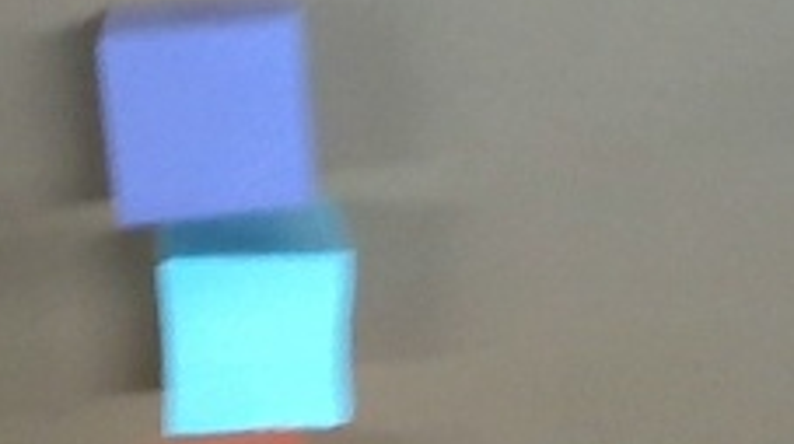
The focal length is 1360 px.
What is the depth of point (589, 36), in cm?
47.1
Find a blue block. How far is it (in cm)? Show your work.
Location: (253, 288)
Edges: (163, 324), (352, 314)
Span in pixels = sqrt((352 - 163)**2 + (324 - 314)**2) = 189 px
Real span ~ 6.0 cm
Depth = focal length * real span / span in pixels = 1360 * 6.0 / 189 = 43.2 cm
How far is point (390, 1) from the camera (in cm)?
46.2
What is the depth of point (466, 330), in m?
0.498
